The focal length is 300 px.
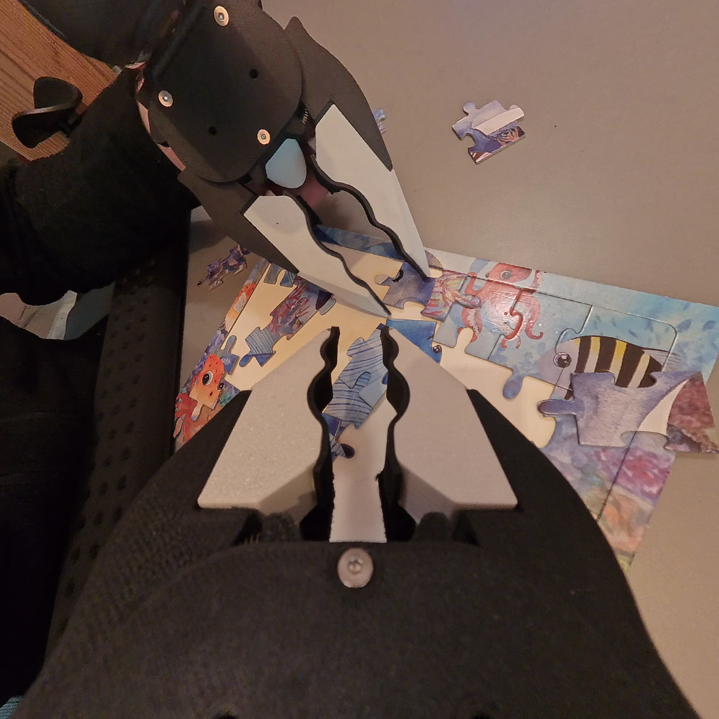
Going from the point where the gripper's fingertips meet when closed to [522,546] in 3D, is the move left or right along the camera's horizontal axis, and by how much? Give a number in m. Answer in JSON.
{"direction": "right", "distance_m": 0.030}

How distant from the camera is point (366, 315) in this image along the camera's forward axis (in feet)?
0.695

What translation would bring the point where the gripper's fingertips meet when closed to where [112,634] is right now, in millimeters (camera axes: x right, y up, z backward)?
(-37, -56, 107)

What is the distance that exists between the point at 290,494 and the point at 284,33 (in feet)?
0.598

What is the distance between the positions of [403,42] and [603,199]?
10.47 inches

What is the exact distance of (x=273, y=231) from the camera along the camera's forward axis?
0.542 ft

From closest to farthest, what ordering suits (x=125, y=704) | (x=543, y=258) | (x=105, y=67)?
(x=125, y=704)
(x=543, y=258)
(x=105, y=67)

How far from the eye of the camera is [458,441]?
0.077m

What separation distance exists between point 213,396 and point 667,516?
275 mm

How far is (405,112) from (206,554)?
330 millimetres

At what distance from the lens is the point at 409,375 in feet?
0.331

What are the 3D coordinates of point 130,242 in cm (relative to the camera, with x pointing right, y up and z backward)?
(-22.9, 11.7, -30.1)

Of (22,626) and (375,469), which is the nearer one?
(375,469)

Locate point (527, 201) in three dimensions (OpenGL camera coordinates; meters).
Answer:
(0.105, 0.099, -0.189)

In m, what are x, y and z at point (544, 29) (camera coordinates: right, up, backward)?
(0.138, 0.246, -0.226)

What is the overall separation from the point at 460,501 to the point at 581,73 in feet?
0.949

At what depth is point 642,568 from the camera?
0.120 metres

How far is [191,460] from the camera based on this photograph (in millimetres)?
71

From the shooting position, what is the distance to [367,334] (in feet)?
0.681

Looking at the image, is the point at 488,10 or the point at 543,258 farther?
the point at 488,10

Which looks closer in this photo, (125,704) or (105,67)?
(125,704)

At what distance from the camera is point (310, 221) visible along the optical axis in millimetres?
171

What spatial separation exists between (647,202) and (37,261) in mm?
483

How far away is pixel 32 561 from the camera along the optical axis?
8.42 inches

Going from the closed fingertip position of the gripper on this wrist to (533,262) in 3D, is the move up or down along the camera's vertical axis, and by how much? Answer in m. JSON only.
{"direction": "up", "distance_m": 0.042}

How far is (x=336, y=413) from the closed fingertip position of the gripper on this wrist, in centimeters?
6.9

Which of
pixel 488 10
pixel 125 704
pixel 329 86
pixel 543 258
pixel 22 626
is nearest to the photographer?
pixel 125 704
